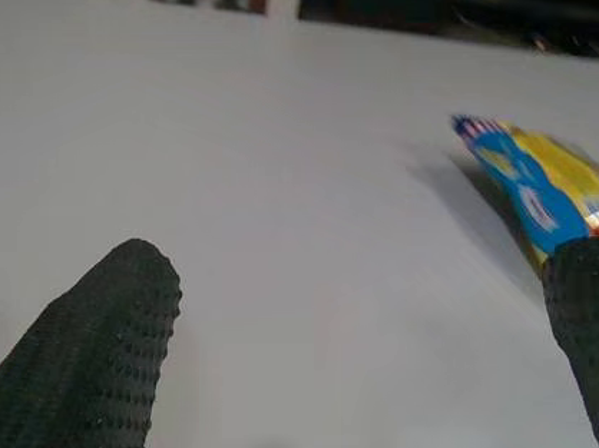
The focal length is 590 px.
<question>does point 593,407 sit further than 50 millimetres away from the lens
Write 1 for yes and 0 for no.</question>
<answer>1</answer>
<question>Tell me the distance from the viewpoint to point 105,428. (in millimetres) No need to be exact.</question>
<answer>70 millimetres.</answer>
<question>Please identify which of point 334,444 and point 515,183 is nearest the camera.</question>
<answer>Point 334,444.</answer>
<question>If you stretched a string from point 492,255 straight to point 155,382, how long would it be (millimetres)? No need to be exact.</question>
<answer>260 millimetres.</answer>
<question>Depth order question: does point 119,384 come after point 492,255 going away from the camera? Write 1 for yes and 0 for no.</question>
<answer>0</answer>
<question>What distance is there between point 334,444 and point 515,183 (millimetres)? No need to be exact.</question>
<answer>196 millimetres.</answer>
